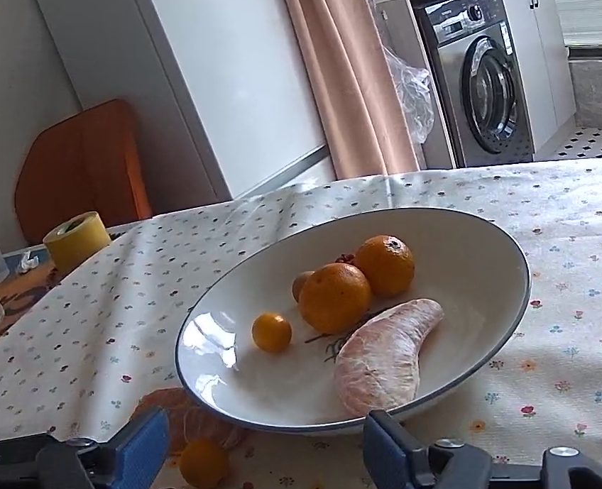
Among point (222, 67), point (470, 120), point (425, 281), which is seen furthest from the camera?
point (470, 120)

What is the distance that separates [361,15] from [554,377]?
1.177m

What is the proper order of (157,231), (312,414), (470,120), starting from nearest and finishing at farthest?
(312,414) < (157,231) < (470,120)

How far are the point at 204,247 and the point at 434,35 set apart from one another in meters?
1.318

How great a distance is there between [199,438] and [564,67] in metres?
2.613

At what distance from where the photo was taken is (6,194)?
1255 millimetres

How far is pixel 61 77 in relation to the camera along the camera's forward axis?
4.335 ft

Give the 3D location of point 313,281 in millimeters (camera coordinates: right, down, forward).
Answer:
(7, 21, 309)

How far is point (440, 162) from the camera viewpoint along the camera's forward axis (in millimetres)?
1617

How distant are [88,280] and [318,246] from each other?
0.933ft

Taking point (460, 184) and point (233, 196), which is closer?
point (460, 184)

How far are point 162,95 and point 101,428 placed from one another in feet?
2.975

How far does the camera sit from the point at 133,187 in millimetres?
1095

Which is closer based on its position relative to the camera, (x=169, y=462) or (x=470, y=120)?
(x=169, y=462)

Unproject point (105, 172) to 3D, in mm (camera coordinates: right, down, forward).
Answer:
(-446, -173, 1156)

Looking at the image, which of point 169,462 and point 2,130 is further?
point 2,130

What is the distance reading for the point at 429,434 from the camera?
0.230m

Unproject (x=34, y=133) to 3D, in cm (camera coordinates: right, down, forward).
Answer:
(-71.6, -31.7, 129.1)

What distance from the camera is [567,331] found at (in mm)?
259

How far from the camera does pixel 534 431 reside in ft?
0.686

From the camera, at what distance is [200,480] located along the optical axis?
0.758 feet

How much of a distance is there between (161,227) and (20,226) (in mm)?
875

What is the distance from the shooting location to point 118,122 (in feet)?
3.765
